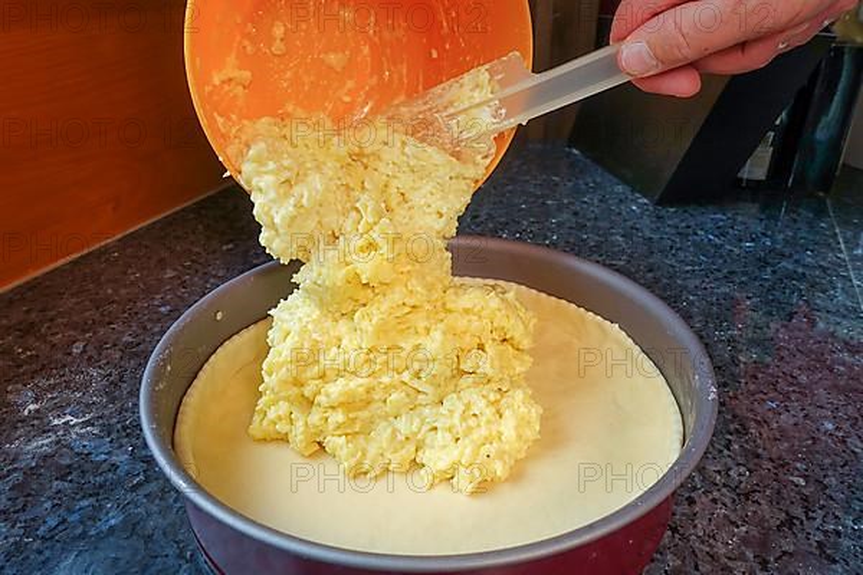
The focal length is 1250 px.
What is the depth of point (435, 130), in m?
0.61
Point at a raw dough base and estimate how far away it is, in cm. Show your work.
Location: (416, 519)
Edges: (192, 472), (679, 429)
Span in pixels = √((679 − 192)² + (472 − 429)²) = 489 px
Actual span ≈ 23.0 cm
Depth = focal length × actual span ÷ span in pixels = 1250 × 23.0 ÷ 489 = 58.8 cm
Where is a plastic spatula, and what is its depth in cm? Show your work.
Location: (505, 98)
Edges: (387, 118), (617, 66)
Span in pixels = √((617 − 387)² + (118 − 66)²) = 236 px
Actual span ≈ 11.3 cm
Depth = focal length × actual span ÷ span in pixels = 1250 × 11.3 ÷ 236 = 59.9 cm
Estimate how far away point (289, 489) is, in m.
0.57
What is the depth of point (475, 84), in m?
0.60
